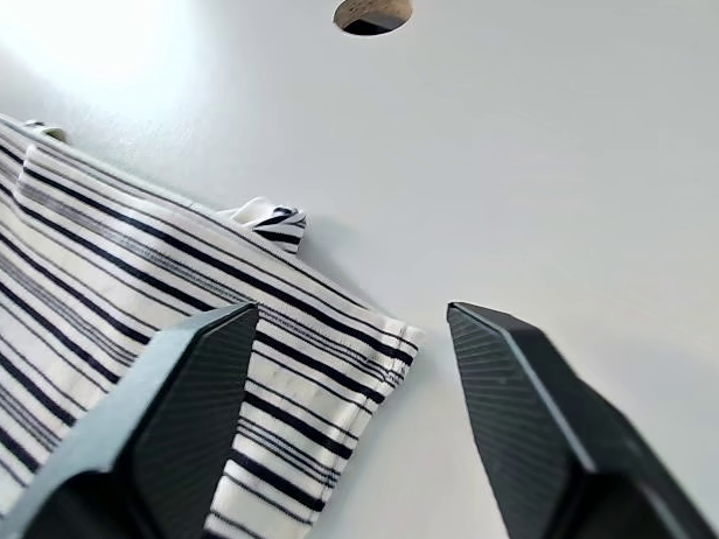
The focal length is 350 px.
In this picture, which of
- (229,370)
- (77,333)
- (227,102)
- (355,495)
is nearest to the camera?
(229,370)

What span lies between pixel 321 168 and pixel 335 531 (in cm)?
15.4

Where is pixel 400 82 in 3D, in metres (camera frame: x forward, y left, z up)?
(0.207, -0.023, 0.105)

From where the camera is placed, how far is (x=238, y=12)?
259 mm

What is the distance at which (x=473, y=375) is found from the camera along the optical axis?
87 millimetres

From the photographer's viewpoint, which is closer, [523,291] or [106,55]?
[523,291]

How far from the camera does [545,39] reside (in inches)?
8.32

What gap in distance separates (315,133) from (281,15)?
0.119 meters

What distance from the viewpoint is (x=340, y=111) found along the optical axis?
20.1 cm

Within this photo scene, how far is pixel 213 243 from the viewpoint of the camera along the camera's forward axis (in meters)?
0.156

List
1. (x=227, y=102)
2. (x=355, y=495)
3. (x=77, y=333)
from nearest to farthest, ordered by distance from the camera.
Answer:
(x=355, y=495) < (x=77, y=333) < (x=227, y=102)

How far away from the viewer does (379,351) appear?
133mm

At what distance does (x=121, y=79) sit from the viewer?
0.777 ft

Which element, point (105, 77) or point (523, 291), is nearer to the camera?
point (523, 291)

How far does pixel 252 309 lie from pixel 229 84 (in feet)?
0.591

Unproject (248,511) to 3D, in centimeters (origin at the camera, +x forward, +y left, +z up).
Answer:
(11.5, 3.7, -8.1)

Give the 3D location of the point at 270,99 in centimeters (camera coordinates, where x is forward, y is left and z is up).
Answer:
(21.1, 5.2, 9.8)

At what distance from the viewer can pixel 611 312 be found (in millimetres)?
133

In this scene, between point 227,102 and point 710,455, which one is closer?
point 710,455

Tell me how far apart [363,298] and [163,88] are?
0.632ft

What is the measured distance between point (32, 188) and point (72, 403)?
118 millimetres

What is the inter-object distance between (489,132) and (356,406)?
147 mm

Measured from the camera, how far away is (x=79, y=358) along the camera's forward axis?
0.144 meters
